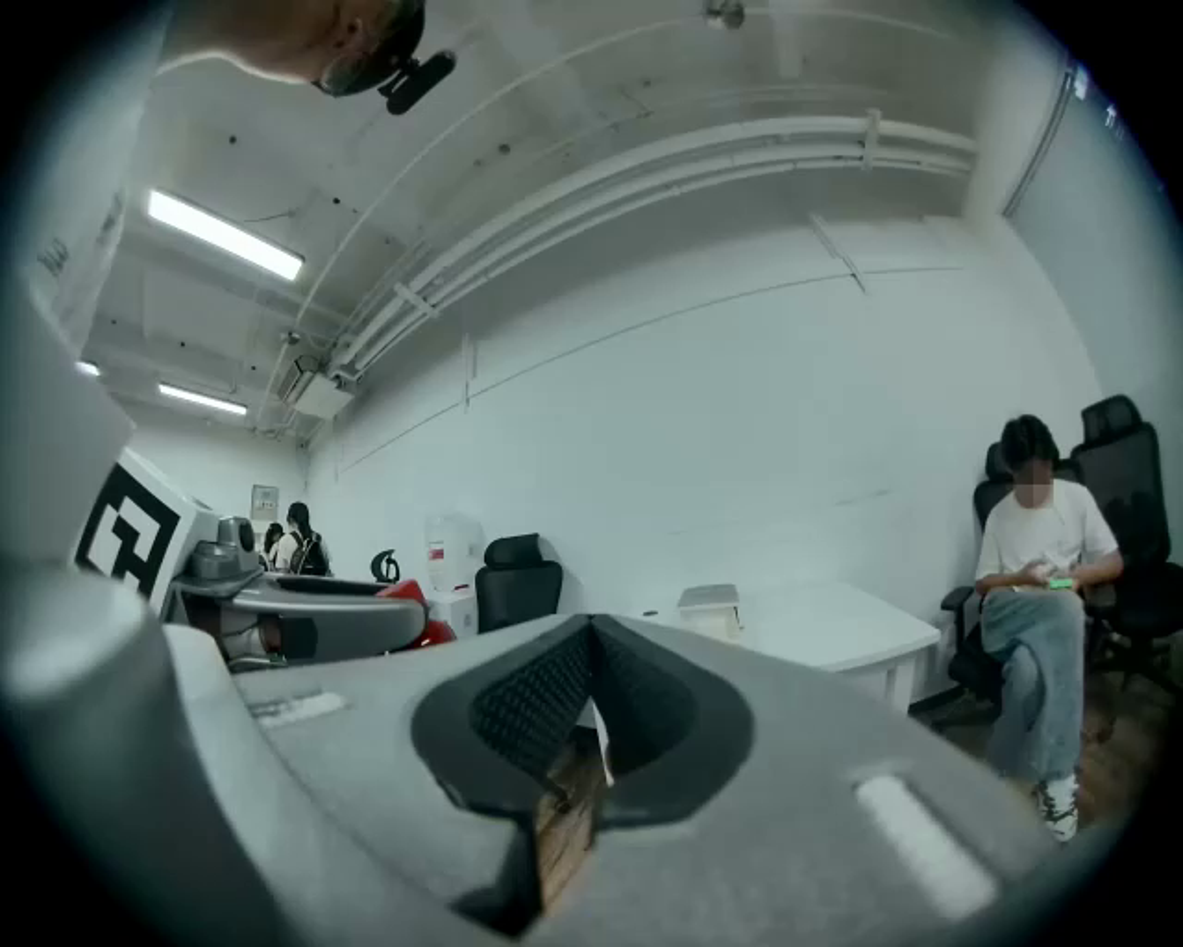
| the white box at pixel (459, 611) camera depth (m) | 1.327 |
